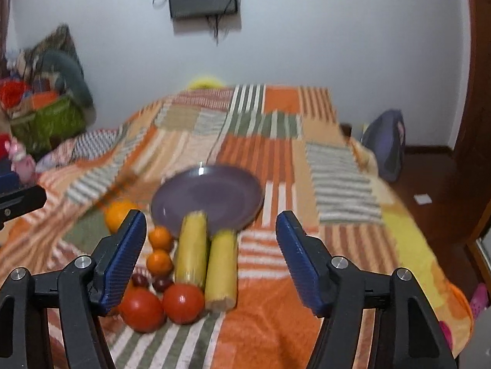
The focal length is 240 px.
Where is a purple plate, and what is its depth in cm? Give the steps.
Position in the image: (230, 196)
Edges: (150, 205), (263, 193)
Size in pixels = √((263 − 150)² + (205 − 193)²) = 114 px
Real size ≈ 19.5 cm
Distance from the camera = focal length × real size ÷ size in pixels = 240 × 19.5 ÷ 114 = 41.1 cm
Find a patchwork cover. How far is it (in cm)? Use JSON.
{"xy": [251, 352], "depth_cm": 16.9}
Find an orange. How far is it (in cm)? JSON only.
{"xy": [159, 264], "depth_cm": 27.4}
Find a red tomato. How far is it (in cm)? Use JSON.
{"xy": [183, 300], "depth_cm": 21.0}
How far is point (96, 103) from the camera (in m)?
1.634
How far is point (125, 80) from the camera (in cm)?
151.6
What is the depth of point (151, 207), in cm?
39.9
